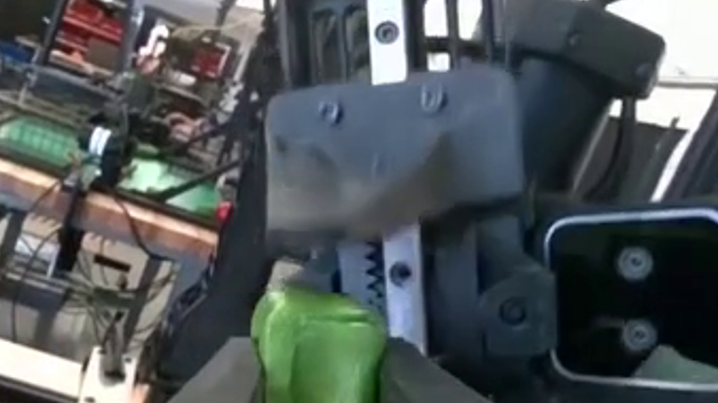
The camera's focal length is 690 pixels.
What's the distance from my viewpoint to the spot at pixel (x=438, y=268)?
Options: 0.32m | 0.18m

0.18m

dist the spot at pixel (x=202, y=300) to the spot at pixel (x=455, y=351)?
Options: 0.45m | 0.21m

0.45m

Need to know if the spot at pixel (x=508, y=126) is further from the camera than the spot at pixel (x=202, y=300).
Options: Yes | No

No

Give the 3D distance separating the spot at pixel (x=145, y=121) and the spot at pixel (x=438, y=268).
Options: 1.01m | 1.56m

1.56m

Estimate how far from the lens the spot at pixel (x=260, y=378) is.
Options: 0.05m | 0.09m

0.09m

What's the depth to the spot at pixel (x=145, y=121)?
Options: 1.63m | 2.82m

1.63m

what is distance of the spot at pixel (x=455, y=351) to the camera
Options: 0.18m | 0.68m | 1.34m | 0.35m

0.18m

